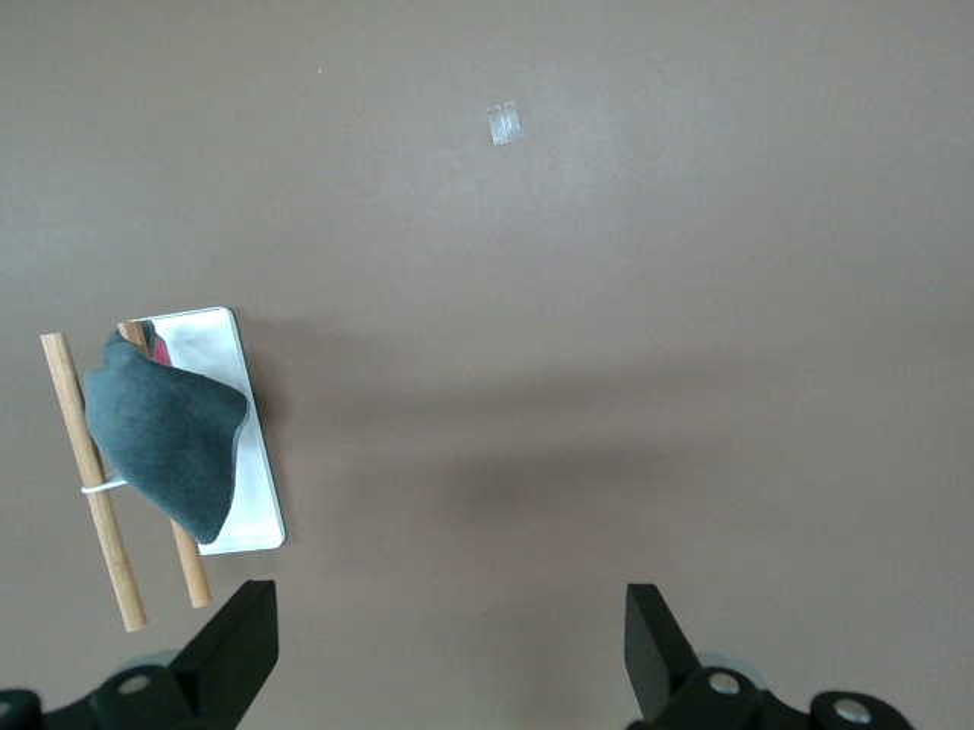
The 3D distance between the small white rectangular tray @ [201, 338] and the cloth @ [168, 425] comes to 14.1 cm.
